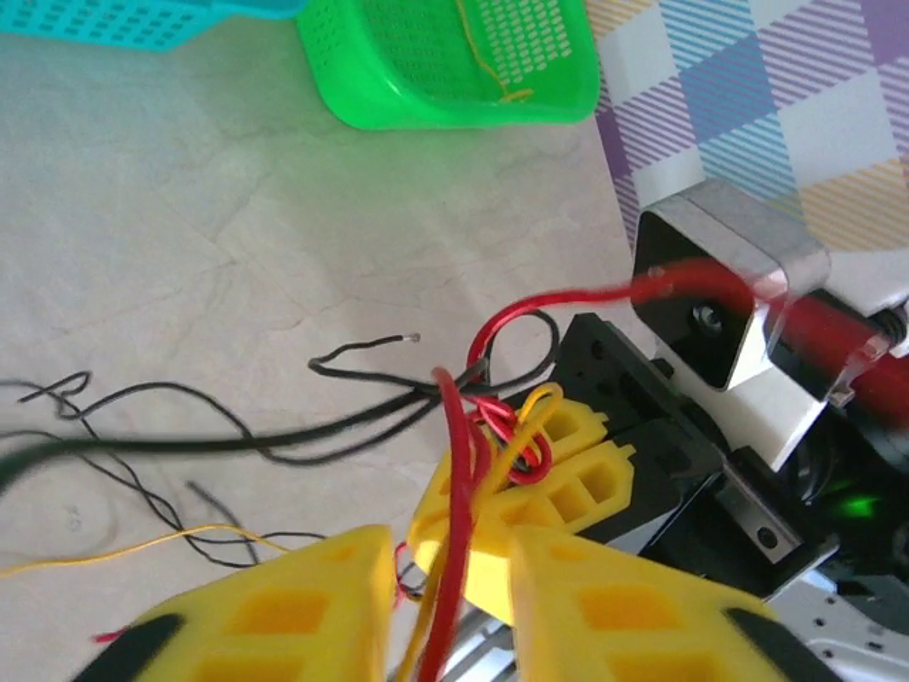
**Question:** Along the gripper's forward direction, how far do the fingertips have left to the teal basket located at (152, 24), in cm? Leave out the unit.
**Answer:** 25.6

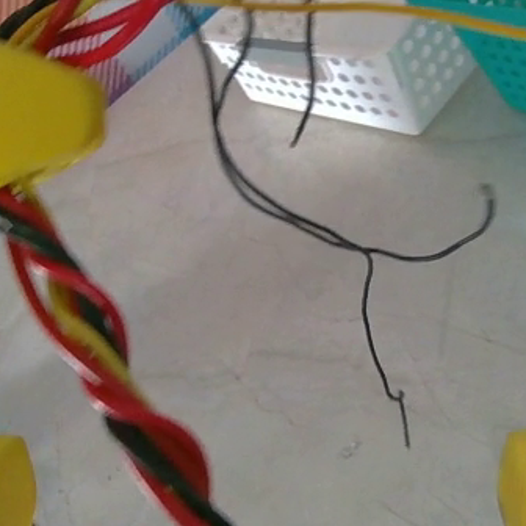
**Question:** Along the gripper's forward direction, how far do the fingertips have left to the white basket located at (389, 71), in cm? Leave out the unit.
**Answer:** 33.0

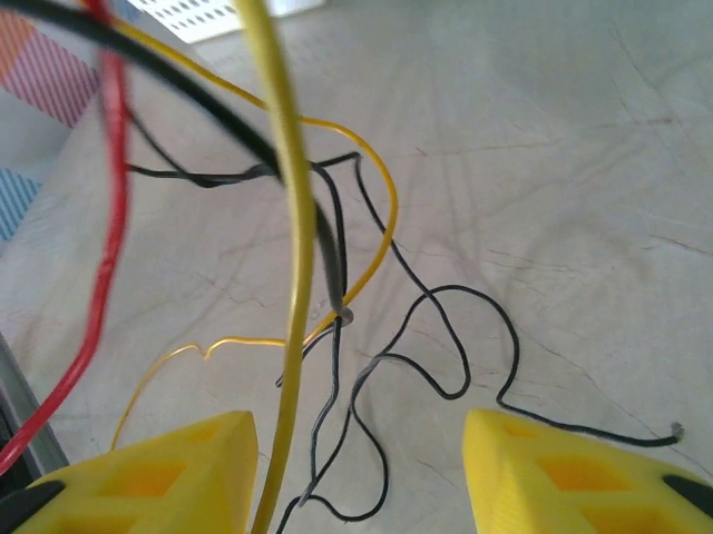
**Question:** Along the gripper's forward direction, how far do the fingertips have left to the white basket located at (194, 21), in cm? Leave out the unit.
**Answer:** 36.4

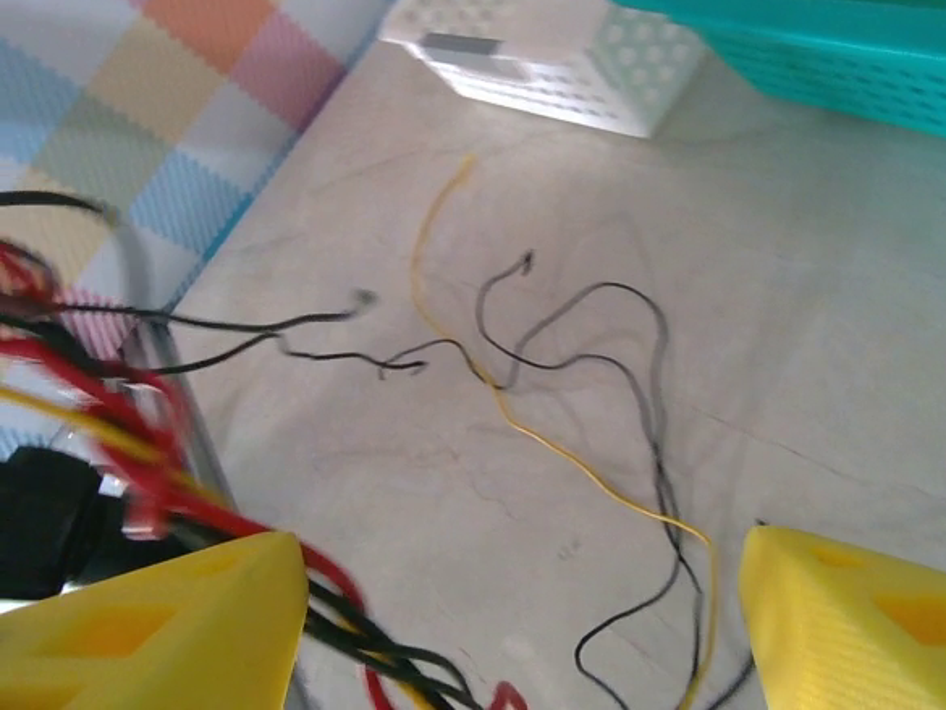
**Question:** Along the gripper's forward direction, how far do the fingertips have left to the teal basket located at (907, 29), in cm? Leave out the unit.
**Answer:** 13.2

